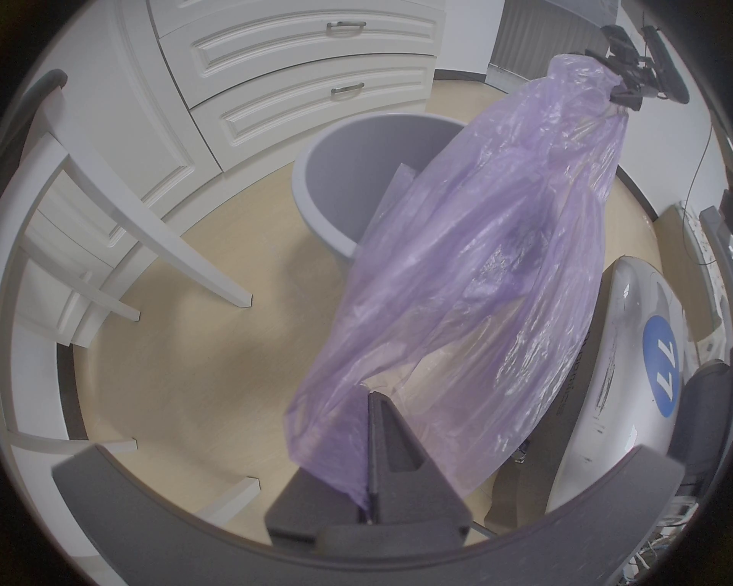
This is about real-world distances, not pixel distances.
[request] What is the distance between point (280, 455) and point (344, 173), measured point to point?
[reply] around 41.5cm
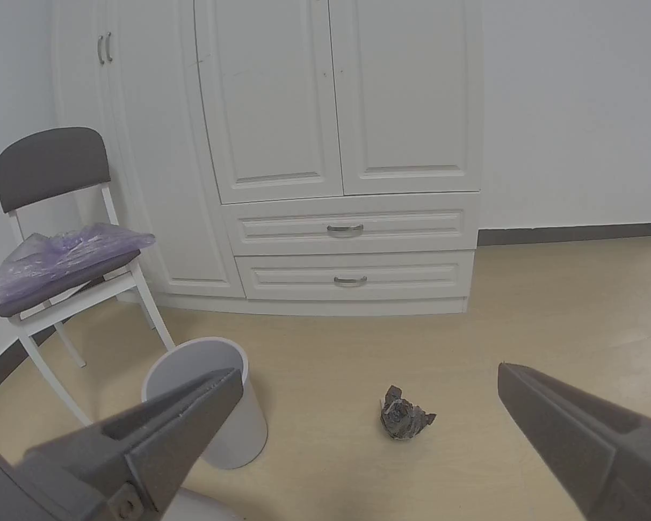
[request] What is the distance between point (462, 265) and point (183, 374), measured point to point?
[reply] around 82.9cm
